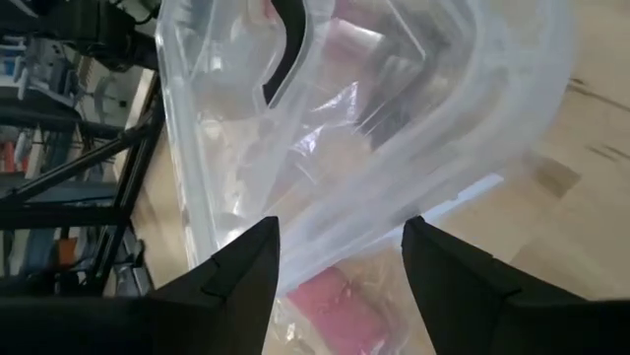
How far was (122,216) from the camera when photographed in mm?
697

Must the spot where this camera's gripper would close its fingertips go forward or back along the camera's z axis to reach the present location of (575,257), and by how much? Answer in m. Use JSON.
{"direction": "forward", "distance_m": 0.079}

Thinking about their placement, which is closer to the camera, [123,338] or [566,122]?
[123,338]

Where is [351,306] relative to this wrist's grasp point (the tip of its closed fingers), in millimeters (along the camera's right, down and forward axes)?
(24, 101, 187)

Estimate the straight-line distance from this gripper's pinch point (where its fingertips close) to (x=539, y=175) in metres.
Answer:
0.17

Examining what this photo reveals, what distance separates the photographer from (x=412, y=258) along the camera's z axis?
0.318 ft

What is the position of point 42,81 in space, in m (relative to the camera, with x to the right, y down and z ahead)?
(-2.314, -0.808, 2.696)

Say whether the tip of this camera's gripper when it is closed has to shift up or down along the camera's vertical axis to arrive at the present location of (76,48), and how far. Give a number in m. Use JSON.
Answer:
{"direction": "up", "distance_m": 0.211}

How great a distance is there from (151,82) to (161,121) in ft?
0.29

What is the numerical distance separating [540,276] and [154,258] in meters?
0.61

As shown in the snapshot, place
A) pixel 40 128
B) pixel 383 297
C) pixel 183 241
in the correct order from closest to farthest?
pixel 383 297 → pixel 183 241 → pixel 40 128

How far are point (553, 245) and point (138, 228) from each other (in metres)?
0.71

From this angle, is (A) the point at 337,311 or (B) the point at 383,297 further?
(A) the point at 337,311

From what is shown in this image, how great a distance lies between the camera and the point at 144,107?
642mm

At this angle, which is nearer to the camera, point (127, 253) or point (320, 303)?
point (320, 303)

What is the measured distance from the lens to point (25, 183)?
21.53 inches

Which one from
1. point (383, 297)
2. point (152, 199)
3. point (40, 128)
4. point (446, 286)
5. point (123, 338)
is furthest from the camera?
point (40, 128)

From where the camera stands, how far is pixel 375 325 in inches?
10.89

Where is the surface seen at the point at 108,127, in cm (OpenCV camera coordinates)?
(-117.8, -27.9, 181.5)

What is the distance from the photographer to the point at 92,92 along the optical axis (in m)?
2.88

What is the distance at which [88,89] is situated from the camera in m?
2.88

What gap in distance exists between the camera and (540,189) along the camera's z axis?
7.98 inches

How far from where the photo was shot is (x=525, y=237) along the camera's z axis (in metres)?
0.21

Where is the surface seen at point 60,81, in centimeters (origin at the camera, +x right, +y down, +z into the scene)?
(-220.7, -82.5, 274.9)

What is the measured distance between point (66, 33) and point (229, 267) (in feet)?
1.86

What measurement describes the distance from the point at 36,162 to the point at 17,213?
1291 mm

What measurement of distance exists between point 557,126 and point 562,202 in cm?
4.8
